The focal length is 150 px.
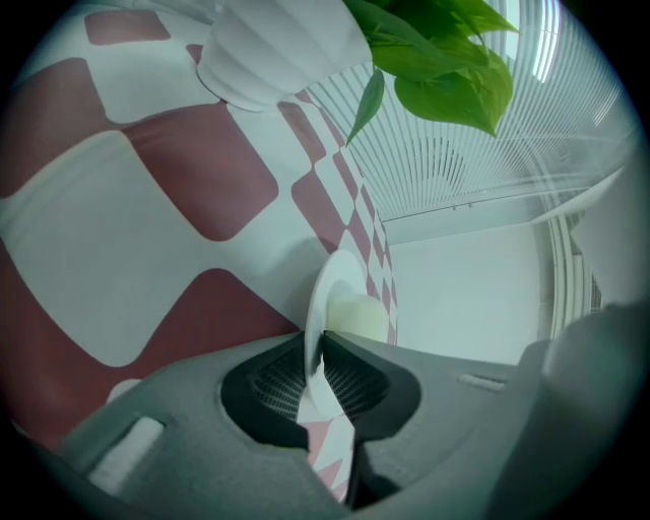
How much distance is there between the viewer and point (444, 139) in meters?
0.306

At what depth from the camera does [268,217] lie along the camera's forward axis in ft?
0.341

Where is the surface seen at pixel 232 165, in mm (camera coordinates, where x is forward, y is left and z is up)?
(83, 59, 61)

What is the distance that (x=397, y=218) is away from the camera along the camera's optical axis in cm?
96.4

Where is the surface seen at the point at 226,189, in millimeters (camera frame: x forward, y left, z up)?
(79, 58, 42)

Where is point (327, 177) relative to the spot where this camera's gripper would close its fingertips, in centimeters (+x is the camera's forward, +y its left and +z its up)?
(7.9, 0.2, 16.2)

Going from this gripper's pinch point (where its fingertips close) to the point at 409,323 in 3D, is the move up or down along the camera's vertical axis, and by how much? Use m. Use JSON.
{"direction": "down", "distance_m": 0.916}

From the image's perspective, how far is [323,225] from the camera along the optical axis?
0.163m

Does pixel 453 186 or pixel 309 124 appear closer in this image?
pixel 309 124

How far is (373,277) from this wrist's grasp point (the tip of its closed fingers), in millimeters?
188

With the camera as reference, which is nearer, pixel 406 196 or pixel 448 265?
pixel 406 196

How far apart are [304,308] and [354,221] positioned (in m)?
0.173

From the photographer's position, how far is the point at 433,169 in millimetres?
450

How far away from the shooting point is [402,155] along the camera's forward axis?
0.400m

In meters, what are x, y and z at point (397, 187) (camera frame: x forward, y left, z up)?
(0.586, -0.322, 0.307)

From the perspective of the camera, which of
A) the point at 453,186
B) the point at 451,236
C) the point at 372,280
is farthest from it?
the point at 451,236

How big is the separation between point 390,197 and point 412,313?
196.6cm

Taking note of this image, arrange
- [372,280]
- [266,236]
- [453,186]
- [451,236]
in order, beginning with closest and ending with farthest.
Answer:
[266,236], [372,280], [453,186], [451,236]

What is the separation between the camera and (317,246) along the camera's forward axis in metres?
0.148

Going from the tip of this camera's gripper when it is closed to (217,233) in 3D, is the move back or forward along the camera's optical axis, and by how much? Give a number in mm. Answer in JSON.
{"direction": "back", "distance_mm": 37}

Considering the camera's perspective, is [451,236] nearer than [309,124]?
No

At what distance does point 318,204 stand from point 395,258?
7.065 feet

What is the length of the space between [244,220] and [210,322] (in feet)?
0.201

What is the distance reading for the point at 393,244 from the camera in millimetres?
1960

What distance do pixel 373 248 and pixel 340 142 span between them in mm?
228

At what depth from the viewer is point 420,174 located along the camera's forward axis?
486 millimetres

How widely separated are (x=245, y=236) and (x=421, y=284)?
232.9 cm
